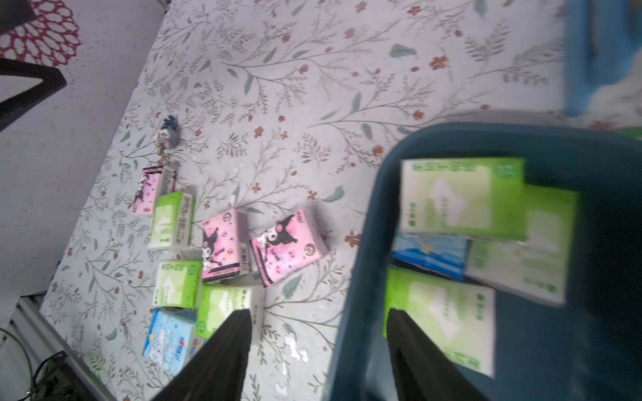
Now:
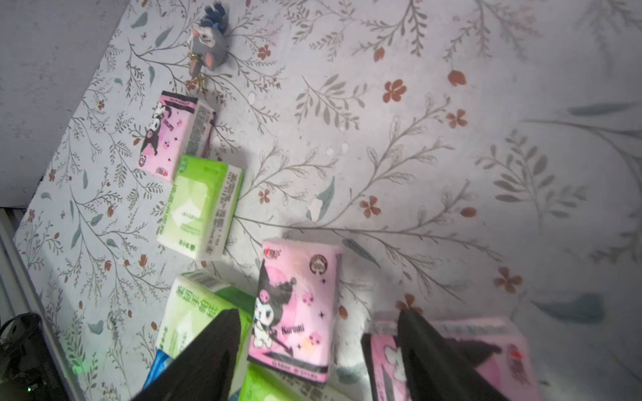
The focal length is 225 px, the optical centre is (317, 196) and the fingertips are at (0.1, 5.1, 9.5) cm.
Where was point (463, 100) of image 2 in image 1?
[285, 127]
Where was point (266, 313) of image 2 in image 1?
[207, 252]
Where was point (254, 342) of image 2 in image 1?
[203, 269]
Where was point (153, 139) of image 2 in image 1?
[140, 195]
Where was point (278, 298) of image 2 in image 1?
[211, 241]
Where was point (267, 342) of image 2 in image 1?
[209, 265]
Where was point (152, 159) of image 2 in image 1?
[140, 205]
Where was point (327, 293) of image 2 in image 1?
[233, 228]
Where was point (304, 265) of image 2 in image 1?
[221, 220]
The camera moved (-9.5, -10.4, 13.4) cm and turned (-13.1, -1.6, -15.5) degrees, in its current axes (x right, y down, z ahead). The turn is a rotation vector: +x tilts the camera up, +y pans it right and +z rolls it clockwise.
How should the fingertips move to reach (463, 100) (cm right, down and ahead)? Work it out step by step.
In image 1: (285, 127)
Lens distortion: small
Corrected for the turn = (285, 127) rotated by (13.1, 1.6, 15.5) degrees = (317, 60)
Disparity in x = 317 - 463 = -146 px
Pixels from centre = 317 - 317 = 0 px
Depth = (focal length × move right - pixels from centre × move ahead) / disparity = (225 × (-9.5) - 0 × 13.4) / (-146) = (-2137.5 - 0) / (-146) = -2137.5 / (-146) = 14.6 cm
Right of the camera ≈ 9.5 cm
Down from the camera ≈ -5.8 cm
From the fingertips = (right, down, depth) - fingertips = (9.5, -5.8, 14.6) - (0.1, 5.1, 9.5) = (9.4, -10.9, 5.1) cm
If I closed now, would that point be between the fingertips? no
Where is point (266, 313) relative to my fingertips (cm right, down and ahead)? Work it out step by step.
In image 1: (207, 252)
Lens distortion: small
Corrected for the turn = (207, 252) rotated by (13.1, 1.6, 15.5) degrees = (212, 170)
Disparity in y = 170 - 313 = -143 px
Pixels from centre = 170 - 196 = -26 px
Depth = (focal length × move down - pixels from centre × move ahead) / disparity = (225 × (-10.4) - (-26) × 13.4) / (-143) = (-2340 - (-348.4)) / (-143) = -1991.6 / (-143) = 13.9 cm
Right of the camera ≈ -3.1 cm
Down from the camera ≈ 6.8 cm
From the fingertips = (right, down, depth) - fingertips = (-3.1, 6.8, 13.9) - (0.1, 5.1, 9.5) = (-3.2, 1.7, 4.4) cm
If I closed now, would that point be between the fingertips? no
